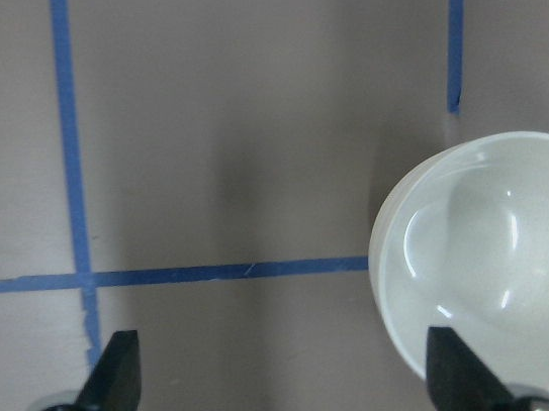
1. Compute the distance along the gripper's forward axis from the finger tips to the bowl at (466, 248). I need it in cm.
15.9 cm ahead.
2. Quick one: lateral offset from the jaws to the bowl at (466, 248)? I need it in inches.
Close to 5.4 in to the right.
